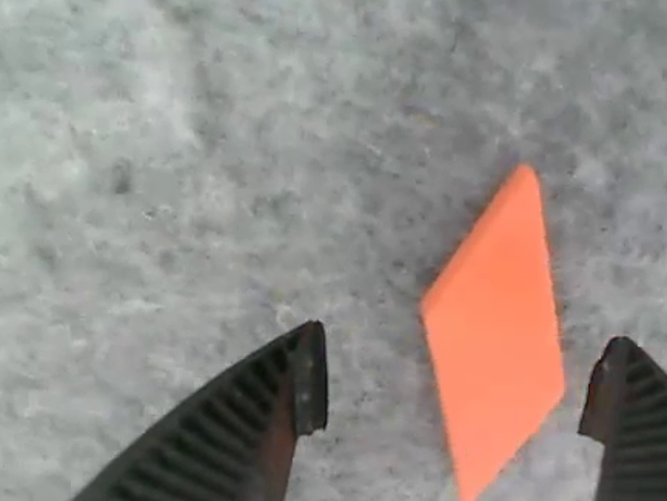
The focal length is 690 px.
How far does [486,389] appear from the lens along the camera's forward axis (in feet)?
0.473

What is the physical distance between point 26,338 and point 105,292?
2.0 cm

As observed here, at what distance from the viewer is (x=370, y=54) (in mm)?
126

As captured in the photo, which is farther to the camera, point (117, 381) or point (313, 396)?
point (117, 381)

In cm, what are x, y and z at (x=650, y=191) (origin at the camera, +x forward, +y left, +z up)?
(13.4, -6.3, 1.2)

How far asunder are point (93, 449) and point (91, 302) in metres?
0.036

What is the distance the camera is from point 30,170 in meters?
0.136

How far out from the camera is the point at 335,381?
0.498ft

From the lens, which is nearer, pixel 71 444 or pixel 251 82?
pixel 251 82

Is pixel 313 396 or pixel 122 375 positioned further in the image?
pixel 122 375

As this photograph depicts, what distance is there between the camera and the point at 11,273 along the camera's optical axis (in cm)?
14.4

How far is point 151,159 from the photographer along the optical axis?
0.442 ft

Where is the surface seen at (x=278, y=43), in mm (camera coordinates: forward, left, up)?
(126, 10, 37)

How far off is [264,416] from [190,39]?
0.068m

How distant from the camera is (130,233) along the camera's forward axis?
0.461ft

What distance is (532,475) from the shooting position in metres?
0.160

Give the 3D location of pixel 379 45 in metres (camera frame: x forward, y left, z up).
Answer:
(0.126, -0.008, 0.037)

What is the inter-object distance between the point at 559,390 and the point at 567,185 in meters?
0.046

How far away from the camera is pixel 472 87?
128 millimetres

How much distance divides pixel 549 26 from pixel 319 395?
3.06 inches

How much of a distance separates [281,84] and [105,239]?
47 millimetres
